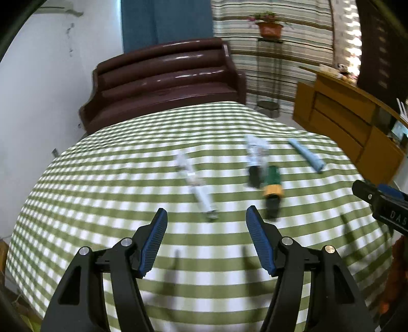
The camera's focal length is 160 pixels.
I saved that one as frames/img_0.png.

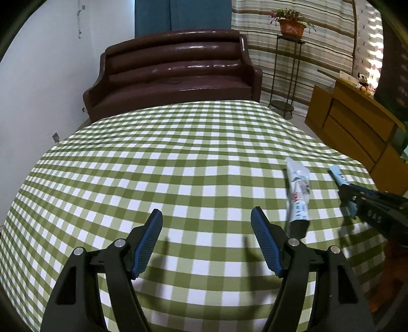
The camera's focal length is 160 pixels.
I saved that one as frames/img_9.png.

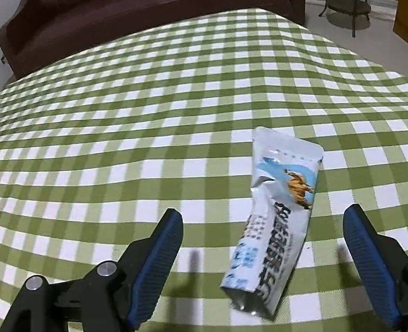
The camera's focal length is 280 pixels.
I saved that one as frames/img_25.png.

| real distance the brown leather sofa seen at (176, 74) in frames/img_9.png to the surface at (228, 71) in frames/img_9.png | 0.605 meters |
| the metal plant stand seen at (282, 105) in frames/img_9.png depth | 1.481 meters |
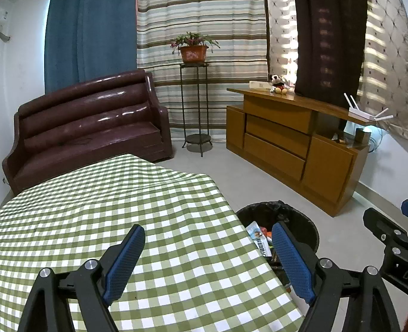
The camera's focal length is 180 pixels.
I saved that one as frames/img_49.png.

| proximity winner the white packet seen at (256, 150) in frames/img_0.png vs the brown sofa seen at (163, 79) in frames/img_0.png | the white packet |
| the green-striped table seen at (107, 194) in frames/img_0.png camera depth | 0.216 meters |
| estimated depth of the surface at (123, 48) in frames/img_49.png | 1.762 meters |
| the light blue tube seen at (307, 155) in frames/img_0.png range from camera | 0.229 meters |
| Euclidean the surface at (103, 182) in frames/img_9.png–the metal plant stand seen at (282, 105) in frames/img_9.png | 1.795 meters |
